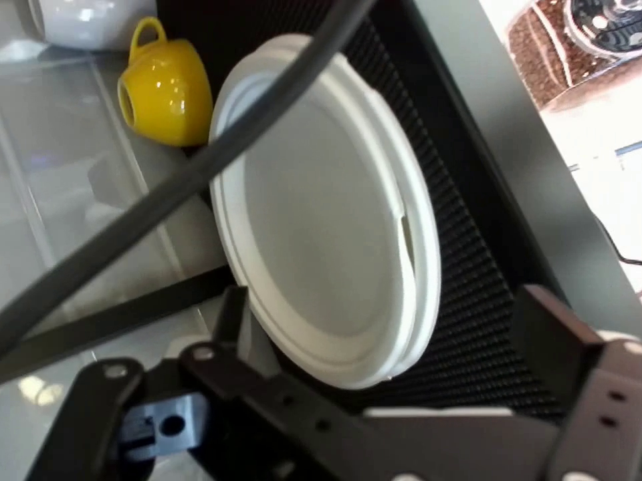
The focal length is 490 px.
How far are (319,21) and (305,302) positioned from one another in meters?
0.195

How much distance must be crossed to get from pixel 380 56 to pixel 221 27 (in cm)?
17.8

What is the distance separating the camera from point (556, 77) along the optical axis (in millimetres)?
681

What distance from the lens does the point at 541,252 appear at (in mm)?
213

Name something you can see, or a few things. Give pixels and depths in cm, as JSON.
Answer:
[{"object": "black shelf", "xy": [465, 261], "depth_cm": 24.2}, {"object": "yellow cup", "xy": [170, 93], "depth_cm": 41.6}, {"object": "stacked white plates", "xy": [322, 228], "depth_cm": 33.0}, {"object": "white cup", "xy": [93, 24], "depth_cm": 44.4}]

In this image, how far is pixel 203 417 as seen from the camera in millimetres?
113

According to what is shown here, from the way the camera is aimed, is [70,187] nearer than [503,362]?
No

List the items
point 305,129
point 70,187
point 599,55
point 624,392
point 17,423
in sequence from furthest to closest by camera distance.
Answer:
point 599,55, point 70,187, point 17,423, point 305,129, point 624,392

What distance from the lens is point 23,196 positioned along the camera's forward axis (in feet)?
1.464

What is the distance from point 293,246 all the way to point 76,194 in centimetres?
24.3

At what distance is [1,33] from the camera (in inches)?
19.05

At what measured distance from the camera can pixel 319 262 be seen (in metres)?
0.343

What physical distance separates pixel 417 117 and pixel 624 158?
0.496m

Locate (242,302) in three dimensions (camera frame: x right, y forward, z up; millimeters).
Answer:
(-23, 142, -18)

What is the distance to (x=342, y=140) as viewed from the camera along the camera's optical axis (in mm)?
271

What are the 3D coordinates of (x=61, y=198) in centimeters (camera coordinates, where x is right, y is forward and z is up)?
(-24.9, 45.8, 4.0)

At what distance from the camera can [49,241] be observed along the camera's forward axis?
1.455 feet

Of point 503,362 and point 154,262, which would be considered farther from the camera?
point 154,262
